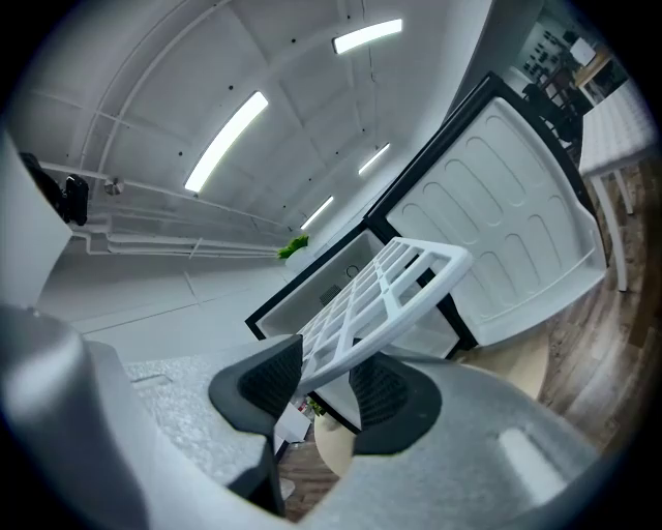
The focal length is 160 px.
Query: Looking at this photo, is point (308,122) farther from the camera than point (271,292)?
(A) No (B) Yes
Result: A
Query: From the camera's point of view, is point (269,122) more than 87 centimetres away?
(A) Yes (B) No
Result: A
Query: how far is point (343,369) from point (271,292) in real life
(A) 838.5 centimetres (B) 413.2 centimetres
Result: B
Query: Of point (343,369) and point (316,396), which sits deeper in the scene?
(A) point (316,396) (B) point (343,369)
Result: A
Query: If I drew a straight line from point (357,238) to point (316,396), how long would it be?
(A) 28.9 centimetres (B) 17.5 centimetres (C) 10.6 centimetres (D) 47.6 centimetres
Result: D
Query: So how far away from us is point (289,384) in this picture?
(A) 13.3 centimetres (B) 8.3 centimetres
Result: B
